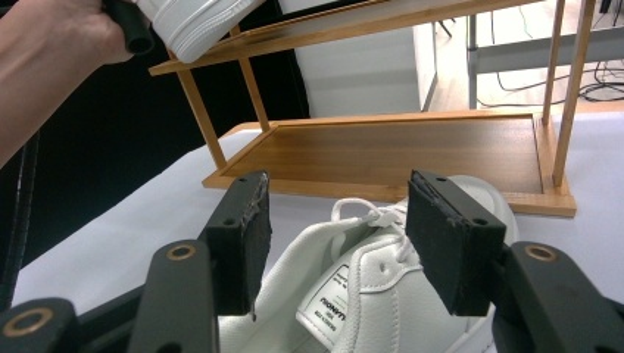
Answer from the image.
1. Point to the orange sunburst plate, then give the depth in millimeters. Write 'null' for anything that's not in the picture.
null
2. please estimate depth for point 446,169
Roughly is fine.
382 millimetres
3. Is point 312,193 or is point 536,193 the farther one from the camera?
point 312,193
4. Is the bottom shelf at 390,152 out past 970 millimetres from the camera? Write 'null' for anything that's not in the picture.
no
